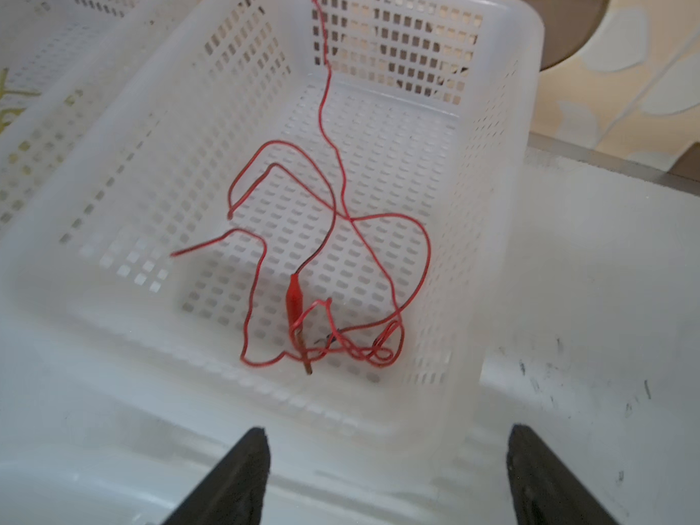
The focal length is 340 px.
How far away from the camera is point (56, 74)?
40.2cm

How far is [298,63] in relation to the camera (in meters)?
0.37

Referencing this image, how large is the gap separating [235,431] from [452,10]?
1.099 feet

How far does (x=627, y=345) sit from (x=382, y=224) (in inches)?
8.85

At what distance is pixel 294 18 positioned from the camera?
338 mm

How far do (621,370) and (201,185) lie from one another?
14.61 inches

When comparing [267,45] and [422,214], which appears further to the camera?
[267,45]

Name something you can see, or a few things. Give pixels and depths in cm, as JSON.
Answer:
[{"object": "red clip", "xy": [295, 300], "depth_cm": 28.2}]

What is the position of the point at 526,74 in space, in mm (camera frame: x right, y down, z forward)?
(130, -129, 233)

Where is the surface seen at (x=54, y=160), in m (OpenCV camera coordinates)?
(-0.202, -0.066, 0.259)

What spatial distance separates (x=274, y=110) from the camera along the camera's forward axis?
1.160 feet

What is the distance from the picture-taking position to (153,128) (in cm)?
25.6

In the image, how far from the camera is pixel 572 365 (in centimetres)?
25.7

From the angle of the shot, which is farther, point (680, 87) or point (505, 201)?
point (680, 87)

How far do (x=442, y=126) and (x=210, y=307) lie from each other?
0.27m

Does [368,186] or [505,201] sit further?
[368,186]

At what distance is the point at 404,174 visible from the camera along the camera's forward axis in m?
0.33

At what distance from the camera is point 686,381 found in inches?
9.64
